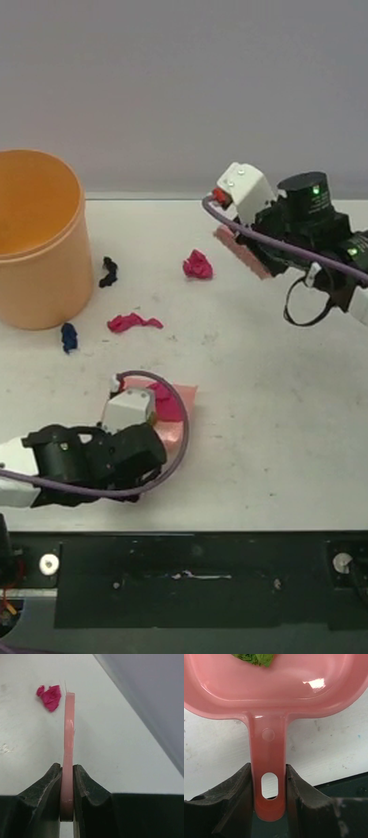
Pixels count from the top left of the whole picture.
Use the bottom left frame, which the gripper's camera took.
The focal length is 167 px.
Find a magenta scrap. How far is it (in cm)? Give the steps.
Position in the image: (49, 697)
Opposite edges: (42, 701), (60, 689)
Size in the image = sqrt((60 - 42)^2 + (701 - 689)^2) = 22 px
True size ≈ 5.0 cm
Depth = focal length * true size / size in the image = 167 * 5.0 / 22 = 38.0 cm
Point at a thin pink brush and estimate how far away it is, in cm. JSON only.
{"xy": [68, 730], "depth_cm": 15.7}
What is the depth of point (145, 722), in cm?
52.3
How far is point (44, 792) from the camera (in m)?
0.079
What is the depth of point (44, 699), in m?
0.382
